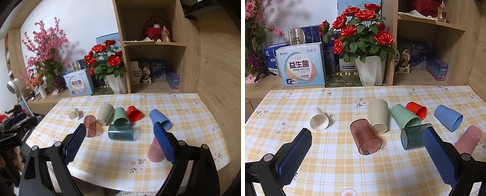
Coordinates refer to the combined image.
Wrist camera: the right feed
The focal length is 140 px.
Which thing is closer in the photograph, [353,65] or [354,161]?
[354,161]

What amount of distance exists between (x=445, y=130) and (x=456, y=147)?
0.351 feet

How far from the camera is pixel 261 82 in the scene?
81.6 centimetres

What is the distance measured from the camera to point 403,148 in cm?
39.4

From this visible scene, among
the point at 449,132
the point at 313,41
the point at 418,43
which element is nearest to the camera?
the point at 449,132

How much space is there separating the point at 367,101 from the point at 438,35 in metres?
0.715

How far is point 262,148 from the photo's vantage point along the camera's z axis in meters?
0.355

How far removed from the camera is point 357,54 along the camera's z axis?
59.7 cm

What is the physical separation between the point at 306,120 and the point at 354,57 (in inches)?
13.38

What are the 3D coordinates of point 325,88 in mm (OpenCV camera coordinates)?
(-204, -47, 690)

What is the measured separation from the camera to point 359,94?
0.644m

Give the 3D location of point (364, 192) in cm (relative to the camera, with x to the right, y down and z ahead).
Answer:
(-0.2, 23.2, 28.2)

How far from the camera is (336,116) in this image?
0.518 m

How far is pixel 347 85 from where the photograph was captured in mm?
762

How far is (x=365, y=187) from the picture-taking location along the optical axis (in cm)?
29.4

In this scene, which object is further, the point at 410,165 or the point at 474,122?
the point at 474,122

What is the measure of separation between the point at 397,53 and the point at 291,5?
831 mm
